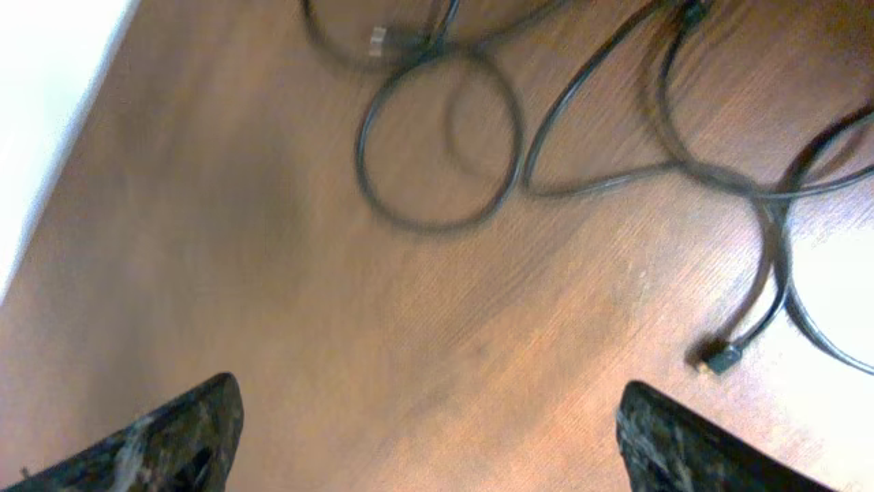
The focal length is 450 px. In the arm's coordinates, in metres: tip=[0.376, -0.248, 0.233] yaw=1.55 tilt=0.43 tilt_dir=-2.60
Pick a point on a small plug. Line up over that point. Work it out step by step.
Small plug: at (720, 360)
Where the gripper would land: (512, 270)
Error right in the image ~ 0.139 m
Error up in the image ~ -0.056 m
Image right, in the arm's axes = (cos(yaw), sin(yaw)) = (cos(1.55), sin(1.55)) = (0.021, 1.000)
Image up, in the arm's axes = (-sin(yaw), cos(yaw)) = (-1.000, 0.021)
Move = error right * image right + error up * image up = 0.139 * (0.021, 1.000) + (-0.056) * (-1.000, 0.021) = (0.059, 0.138) m
Goal = tip + move = (0.376, -0.248) + (0.059, 0.138) = (0.435, -0.110) m
Length of the move = sqrt(0.059**2 + 0.138**2) = 0.150 m
Lined up before moving (within 0.02 m)? 0.150 >= 0.02, so no
